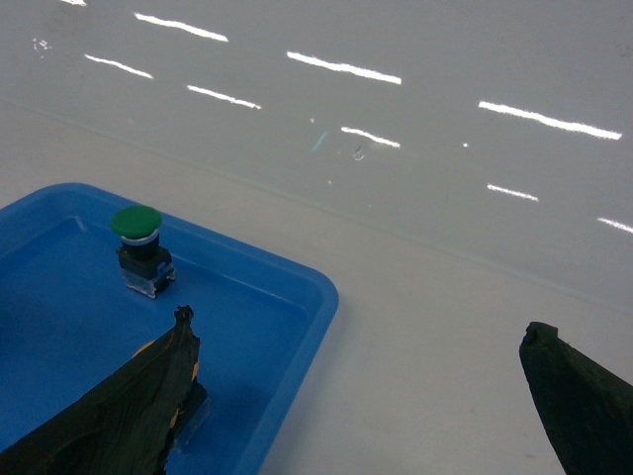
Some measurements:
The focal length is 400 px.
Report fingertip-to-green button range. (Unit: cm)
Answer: Approx. 26.2 cm.
